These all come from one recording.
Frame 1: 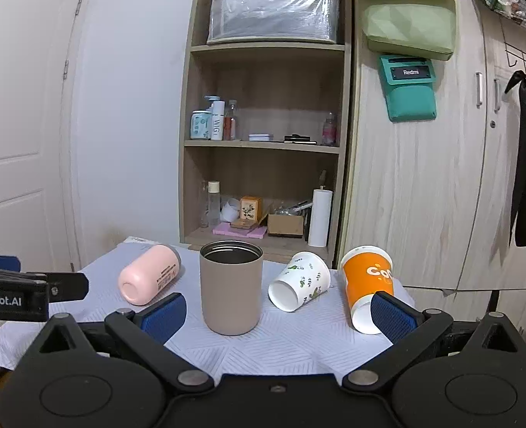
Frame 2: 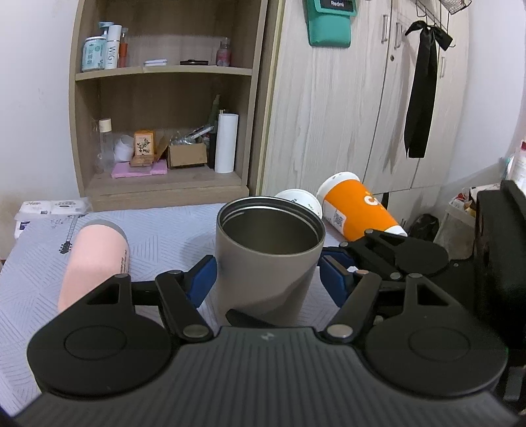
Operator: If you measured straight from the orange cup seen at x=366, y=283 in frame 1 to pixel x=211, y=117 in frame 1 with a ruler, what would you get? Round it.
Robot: 68 centimetres
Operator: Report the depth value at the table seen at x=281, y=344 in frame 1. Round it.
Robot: 32 centimetres
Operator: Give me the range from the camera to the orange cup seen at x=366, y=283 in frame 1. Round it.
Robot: 37 centimetres
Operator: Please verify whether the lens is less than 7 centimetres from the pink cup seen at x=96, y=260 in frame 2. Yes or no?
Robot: no
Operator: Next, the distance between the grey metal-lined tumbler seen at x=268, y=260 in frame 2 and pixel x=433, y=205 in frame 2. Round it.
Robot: 142 centimetres
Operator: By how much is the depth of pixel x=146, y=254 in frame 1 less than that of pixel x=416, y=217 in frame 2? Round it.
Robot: 72 centimetres
